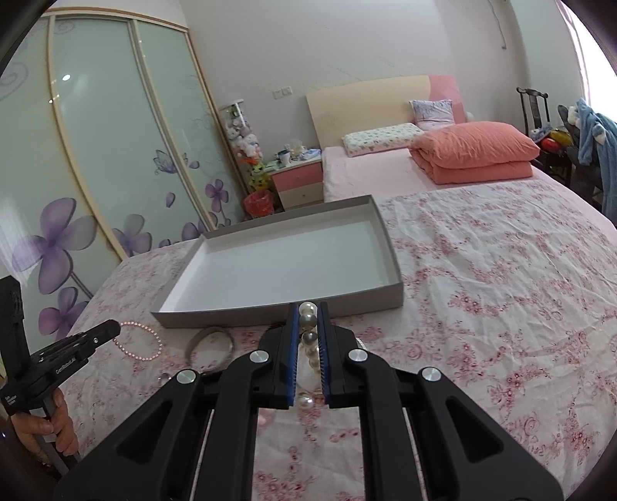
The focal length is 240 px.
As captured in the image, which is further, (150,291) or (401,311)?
(150,291)

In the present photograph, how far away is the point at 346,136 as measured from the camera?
1.85m

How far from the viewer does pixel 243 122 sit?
184.1cm

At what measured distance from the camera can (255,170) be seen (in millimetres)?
2064

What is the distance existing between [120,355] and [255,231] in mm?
323

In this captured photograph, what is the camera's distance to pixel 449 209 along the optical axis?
32.9cm

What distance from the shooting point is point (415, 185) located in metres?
1.07

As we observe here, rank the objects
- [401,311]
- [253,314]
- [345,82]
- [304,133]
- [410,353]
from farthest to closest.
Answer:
[304,133], [345,82], [253,314], [401,311], [410,353]

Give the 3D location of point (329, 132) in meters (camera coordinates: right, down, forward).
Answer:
(0.194, -1.056, 1.949)

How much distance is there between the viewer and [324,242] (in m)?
0.35

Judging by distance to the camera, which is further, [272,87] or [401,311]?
[272,87]

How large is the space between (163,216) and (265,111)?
137.6 centimetres

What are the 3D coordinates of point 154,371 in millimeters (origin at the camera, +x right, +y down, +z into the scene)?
(-194, 154, 226)

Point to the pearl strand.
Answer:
(309, 320)

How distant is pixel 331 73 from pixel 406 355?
2.25 m

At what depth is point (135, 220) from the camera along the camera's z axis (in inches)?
40.17

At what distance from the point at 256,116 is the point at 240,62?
1.952 feet

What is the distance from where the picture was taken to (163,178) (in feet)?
4.15
